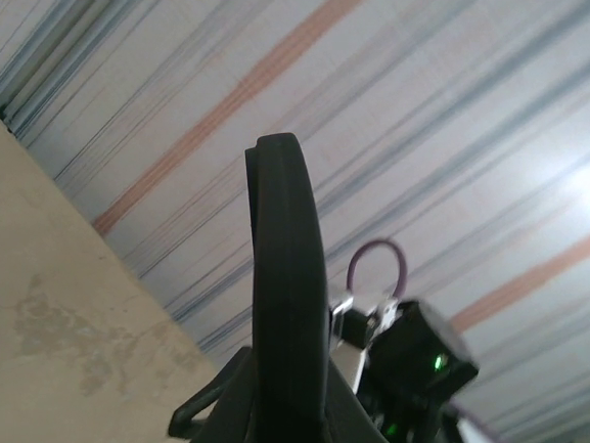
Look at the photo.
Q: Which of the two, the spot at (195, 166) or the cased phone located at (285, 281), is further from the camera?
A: The spot at (195, 166).
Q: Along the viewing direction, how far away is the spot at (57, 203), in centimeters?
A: 62.0 centimeters.
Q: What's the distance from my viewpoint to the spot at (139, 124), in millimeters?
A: 669 millimeters.
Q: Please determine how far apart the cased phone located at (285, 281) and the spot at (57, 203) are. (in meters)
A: 0.675 meters.
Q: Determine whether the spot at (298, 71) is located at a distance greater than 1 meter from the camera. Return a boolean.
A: False
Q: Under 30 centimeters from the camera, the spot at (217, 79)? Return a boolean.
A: False
